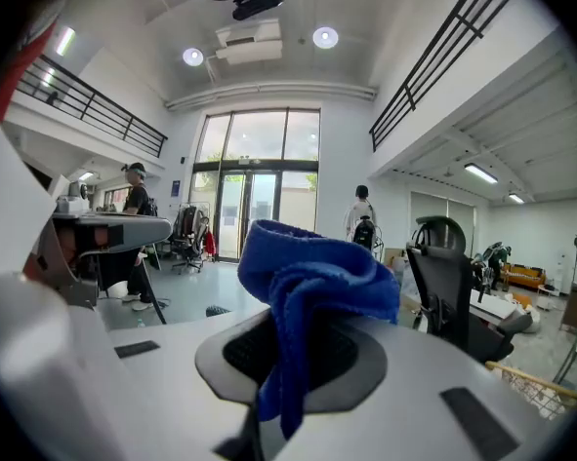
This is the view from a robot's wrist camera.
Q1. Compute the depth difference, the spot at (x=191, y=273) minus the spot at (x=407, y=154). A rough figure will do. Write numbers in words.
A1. Eighty-four centimetres

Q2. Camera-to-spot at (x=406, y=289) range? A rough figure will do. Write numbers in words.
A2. Two hundred forty-eight centimetres

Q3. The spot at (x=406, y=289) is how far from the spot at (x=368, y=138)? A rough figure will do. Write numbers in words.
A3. Three hundred sixty-eight centimetres

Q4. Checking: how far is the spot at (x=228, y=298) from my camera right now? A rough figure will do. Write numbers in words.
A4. One hundred ninety-seven centimetres

